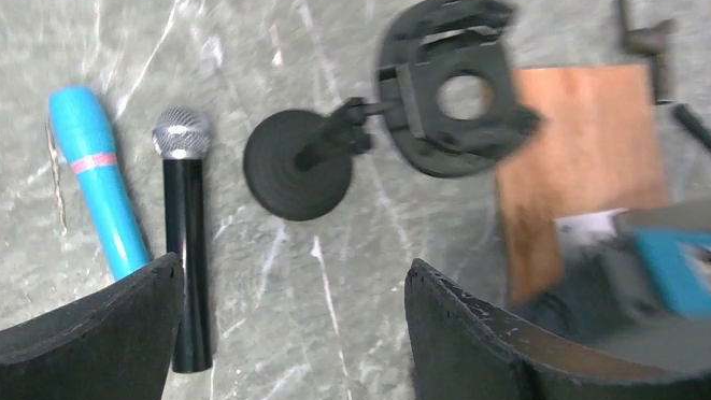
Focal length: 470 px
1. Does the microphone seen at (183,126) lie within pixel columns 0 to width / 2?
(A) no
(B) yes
(B)
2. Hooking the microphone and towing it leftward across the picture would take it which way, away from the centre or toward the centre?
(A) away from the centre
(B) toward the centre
(A)
